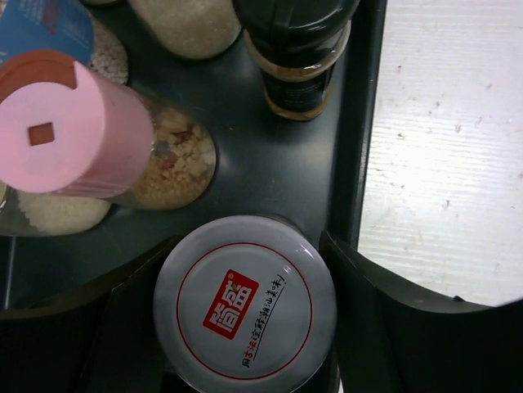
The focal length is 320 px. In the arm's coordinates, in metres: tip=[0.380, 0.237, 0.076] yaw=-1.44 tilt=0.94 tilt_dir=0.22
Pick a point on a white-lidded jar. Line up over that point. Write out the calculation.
White-lidded jar: at (246, 298)
Where the gripper would land: (252, 241)
Offset right in the image: about 0.007 m
Offset up in the image: about -0.014 m
Image right, in the arm's axes = (cos(yaw), sin(yaw)) = (cos(-1.44), sin(-1.44)) = (0.130, -0.991)
Image up, in the arm's axes = (-sin(yaw), cos(yaw)) = (0.991, 0.130)
Move = offset right * image right + offset up * image up = 0.007 * (0.130, -0.991) + (-0.014) * (0.991, 0.130) = (-0.013, -0.009) m
Target = tip + move = (0.380, 0.237) + (-0.013, -0.009) = (0.367, 0.228) m
Distance to move = sqrt((-0.013)^2 + (-0.009)^2) = 0.016 m
Already lined up (within 0.02 m)? 0.016 < 0.02, so yes
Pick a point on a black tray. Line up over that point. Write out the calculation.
Black tray: at (295, 171)
Where the gripper would land: (252, 241)
Offset right in the image: about 0.019 m
Offset up in the image: about 0.039 m
Image right, in the arm's axes = (cos(yaw), sin(yaw)) = (cos(-1.44), sin(-1.44)) = (0.130, -0.991)
Image up, in the arm's axes = (-sin(yaw), cos(yaw)) = (0.991, 0.130)
Move = offset right * image right + offset up * image up = 0.019 * (0.130, -0.991) + 0.039 * (0.991, 0.130) = (0.041, -0.014) m
Target = tip + move = (0.380, 0.237) + (0.041, -0.014) = (0.421, 0.223) m
Distance to move = sqrt(0.041^2 + (-0.014)^2) = 0.043 m
Already lined up (within 0.02 m)? 0.043 >= 0.02, so no
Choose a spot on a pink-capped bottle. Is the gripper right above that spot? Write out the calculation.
Pink-capped bottle: at (80, 135)
Where the gripper would land: (252, 241)
Offset right in the image: about -0.044 m
Offset up in the image: about 0.037 m
Image right, in the arm's axes = (cos(yaw), sin(yaw)) = (cos(-1.44), sin(-1.44)) = (0.130, -0.991)
Image up, in the arm's axes = (-sin(yaw), cos(yaw)) = (0.991, 0.130)
Move = offset right * image right + offset up * image up = -0.044 * (0.130, -0.991) + 0.037 * (0.991, 0.130) = (0.031, 0.048) m
Target = tip + move = (0.380, 0.237) + (0.031, 0.048) = (0.411, 0.285) m
Distance to move = sqrt(0.031^2 + 0.048^2) = 0.057 m
Lined up (within 0.02 m)? 0.057 >= 0.02, so no
